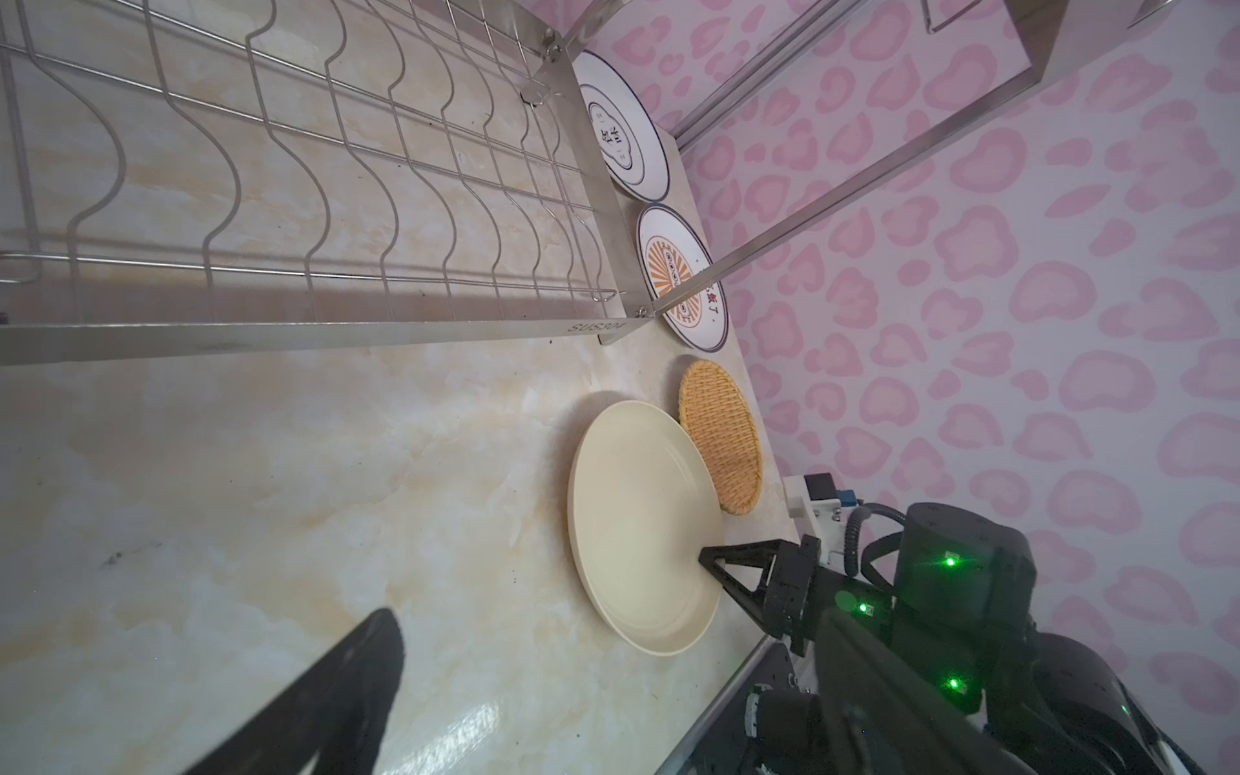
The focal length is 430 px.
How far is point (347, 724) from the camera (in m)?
0.077
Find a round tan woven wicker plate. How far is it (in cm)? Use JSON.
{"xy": [717, 421], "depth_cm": 55.1}
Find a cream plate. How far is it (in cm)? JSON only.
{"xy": [643, 502], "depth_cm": 40.9}
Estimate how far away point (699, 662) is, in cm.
40.3
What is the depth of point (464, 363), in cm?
31.5
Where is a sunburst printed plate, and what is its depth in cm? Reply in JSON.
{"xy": [673, 251], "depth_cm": 61.2}
